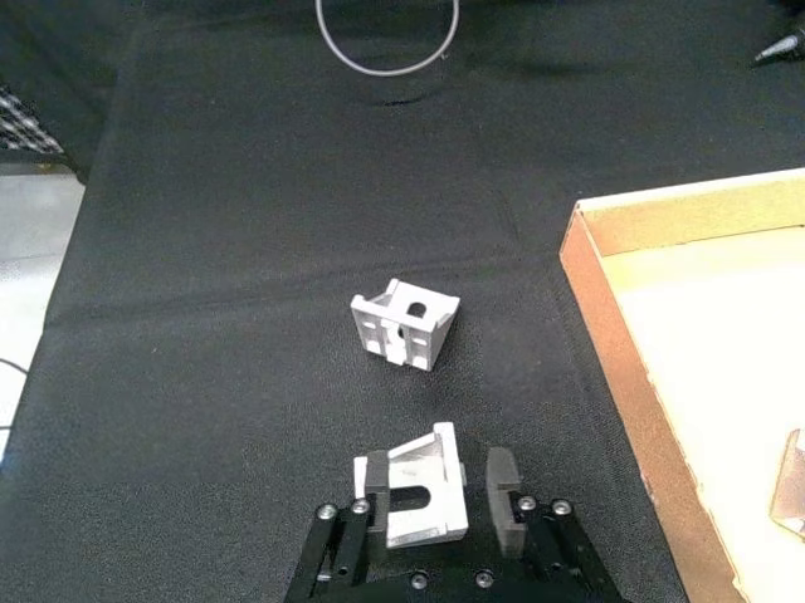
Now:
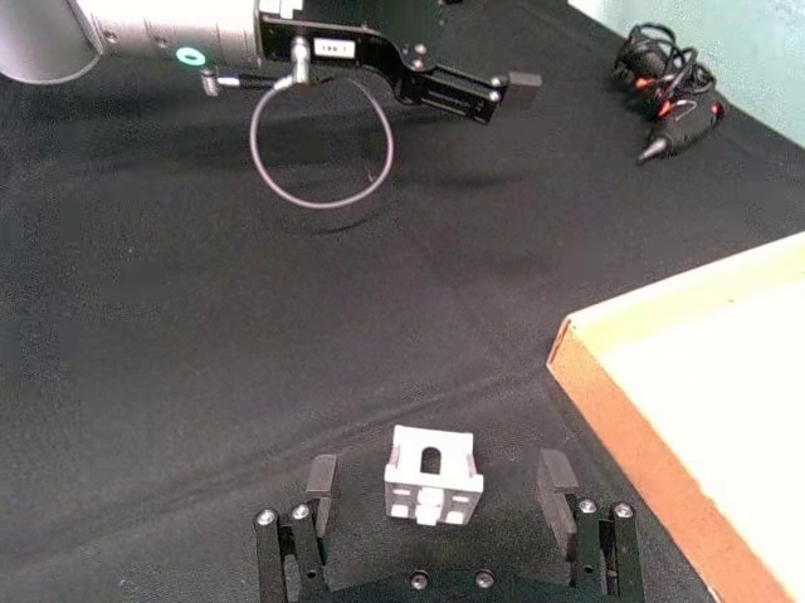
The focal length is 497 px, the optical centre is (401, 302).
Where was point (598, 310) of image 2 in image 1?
[613, 201]
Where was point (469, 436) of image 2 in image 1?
[456, 300]
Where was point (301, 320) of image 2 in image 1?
[340, 179]
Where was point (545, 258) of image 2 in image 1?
[598, 154]
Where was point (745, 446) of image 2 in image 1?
[743, 366]
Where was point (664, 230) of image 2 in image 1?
[753, 142]
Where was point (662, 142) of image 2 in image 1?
[791, 41]
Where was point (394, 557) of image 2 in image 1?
[363, 380]
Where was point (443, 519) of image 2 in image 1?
[409, 361]
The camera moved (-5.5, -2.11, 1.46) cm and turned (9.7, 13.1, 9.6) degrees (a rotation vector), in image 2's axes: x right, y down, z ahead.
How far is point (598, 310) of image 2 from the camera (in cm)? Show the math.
Same point in image 1: (613, 201)
Lens distortion: small
With the camera's turn undone = (613, 201) rotated by (-9.7, -13.1, -9.6) degrees = (475, 268)
Shift in x = 475 - 598 = -123 px
Pixels from centre = 475 - 401 = 74 px
Depth = (focal length * move right - pixels from centre * move ahead) / shift = (497 * (-5.5) - 74 * 1.46) / (-123) = (-2733.5 - 108.04) / (-123) = -2841.54 / (-123) = 23.1 cm
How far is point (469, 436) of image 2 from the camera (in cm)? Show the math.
Same point in image 1: (456, 300)
Lens distortion: small
With the camera's turn undone = (456, 300) rotated by (-9.7, -13.1, -9.6) degrees = (348, 385)
Shift in x = 348 - 469 = -121 px
Pixels from centre = 348 - 401 = -53 px
Depth = (focal length * move right - pixels from centre * move ahead) / shift = (497 * (-5.5) - (-53) * 1.46) / (-121) = (-2733.5 - (-77.38)) / (-121) = -2656.12 / (-121) = 22.0 cm
